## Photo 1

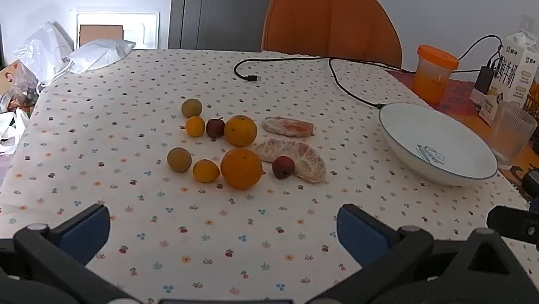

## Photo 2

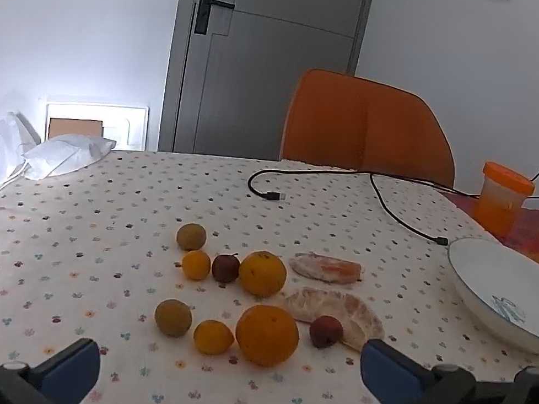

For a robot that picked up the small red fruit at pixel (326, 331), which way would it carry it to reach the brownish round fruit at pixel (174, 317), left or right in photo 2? Left.
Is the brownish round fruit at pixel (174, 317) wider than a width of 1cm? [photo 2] Yep.
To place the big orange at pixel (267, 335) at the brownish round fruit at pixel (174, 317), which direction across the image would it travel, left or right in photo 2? Left.
